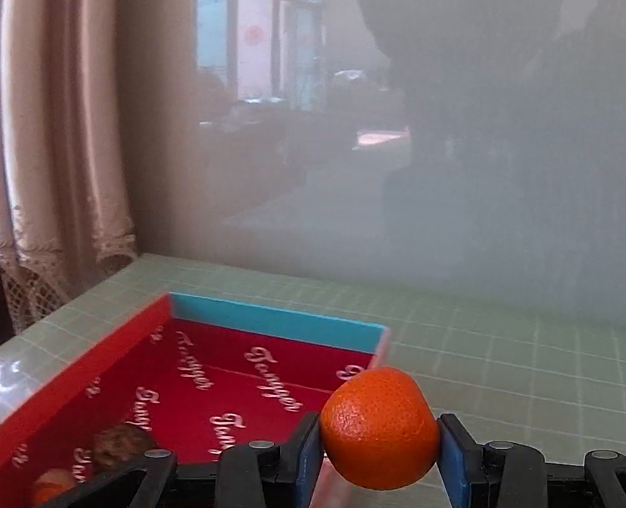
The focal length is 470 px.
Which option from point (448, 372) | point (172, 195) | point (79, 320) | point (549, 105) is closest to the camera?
point (448, 372)

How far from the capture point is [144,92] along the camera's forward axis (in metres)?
0.583

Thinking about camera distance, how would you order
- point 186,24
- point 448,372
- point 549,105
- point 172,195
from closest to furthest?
point 448,372, point 549,105, point 186,24, point 172,195

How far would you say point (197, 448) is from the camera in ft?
0.870

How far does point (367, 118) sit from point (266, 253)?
20.4 cm

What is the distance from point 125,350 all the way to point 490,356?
27.2cm

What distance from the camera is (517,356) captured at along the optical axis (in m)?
0.343

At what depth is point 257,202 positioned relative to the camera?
55.3 centimetres

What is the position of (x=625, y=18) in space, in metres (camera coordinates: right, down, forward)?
(0.269, -0.227, 0.320)

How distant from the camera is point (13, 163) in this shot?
0.507 metres

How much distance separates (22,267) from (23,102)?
21.5 centimetres

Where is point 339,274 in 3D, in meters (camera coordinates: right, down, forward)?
(0.029, 0.023, 0.530)

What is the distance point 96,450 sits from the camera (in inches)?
9.07

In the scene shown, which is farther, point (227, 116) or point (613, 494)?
point (227, 116)

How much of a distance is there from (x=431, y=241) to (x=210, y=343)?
9.83 inches

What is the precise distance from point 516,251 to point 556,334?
10.0cm

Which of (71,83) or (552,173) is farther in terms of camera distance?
(71,83)

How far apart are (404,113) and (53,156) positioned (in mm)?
443

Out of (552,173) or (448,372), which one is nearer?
(448,372)

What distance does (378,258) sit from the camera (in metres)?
0.504

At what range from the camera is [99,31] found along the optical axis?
0.507 meters

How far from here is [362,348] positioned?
29.6 cm

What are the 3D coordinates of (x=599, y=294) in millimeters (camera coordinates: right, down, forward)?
(281, 34, 403)
